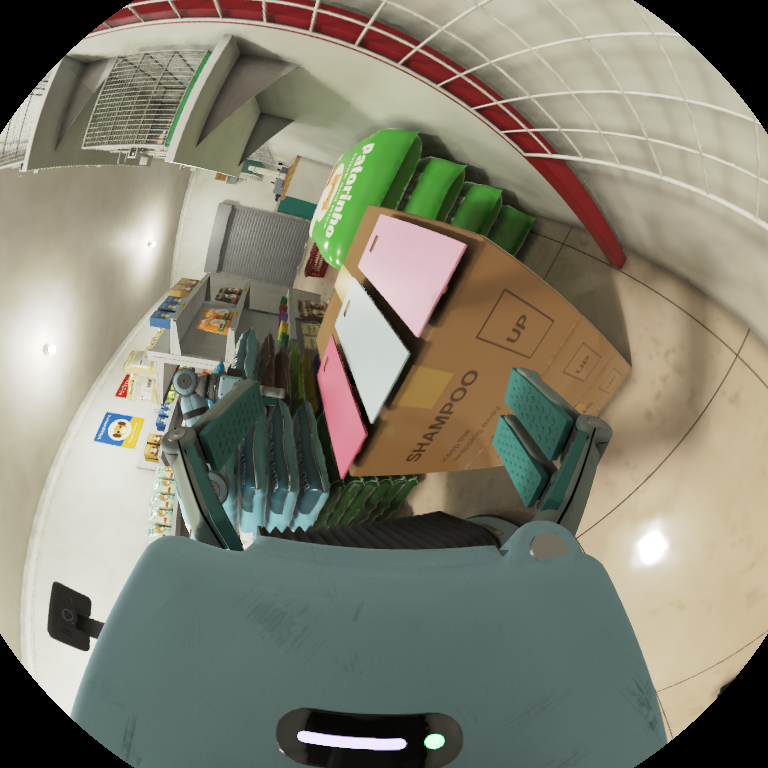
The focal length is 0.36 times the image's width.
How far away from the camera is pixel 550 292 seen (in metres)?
0.24

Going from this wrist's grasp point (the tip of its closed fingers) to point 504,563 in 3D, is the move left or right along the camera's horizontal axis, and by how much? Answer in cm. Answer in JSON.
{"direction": "right", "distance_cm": 2.1}

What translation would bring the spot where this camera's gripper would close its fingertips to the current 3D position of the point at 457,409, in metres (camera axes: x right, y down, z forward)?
(0.085, 0.020, 0.179)

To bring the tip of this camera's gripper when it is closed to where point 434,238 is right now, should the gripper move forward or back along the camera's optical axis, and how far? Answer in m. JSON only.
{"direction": "forward", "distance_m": 0.074}

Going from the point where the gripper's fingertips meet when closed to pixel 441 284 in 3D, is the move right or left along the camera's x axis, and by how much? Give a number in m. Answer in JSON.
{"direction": "right", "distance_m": 0.043}

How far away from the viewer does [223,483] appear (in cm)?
50.1

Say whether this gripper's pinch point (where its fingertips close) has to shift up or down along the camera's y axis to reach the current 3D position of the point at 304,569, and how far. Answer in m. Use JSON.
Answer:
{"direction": "down", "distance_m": 0.018}

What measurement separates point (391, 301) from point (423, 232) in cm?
7.2

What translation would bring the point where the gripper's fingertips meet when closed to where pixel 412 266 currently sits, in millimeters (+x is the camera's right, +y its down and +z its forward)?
(26, -113, 99)

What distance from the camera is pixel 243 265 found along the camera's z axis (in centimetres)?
535.5

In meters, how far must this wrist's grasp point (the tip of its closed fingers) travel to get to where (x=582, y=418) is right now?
0.09

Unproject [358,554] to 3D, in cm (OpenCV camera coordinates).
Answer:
(-0.4, 2.8, 3.9)

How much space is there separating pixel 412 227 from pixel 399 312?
9.0cm

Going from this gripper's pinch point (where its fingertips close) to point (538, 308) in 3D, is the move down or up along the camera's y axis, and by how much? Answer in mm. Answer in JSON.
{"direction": "up", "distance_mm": 87}

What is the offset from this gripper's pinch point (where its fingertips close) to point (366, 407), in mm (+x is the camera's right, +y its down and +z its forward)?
(-16, 14, 141)

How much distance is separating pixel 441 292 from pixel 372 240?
0.19 m

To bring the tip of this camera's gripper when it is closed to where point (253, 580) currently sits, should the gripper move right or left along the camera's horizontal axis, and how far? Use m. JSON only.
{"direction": "left", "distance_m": 0.017}

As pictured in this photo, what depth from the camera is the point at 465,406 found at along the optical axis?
31.0 cm

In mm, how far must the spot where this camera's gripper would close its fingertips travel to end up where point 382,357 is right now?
130

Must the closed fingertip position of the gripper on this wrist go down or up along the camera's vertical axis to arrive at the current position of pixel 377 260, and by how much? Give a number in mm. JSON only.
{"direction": "up", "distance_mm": 152}
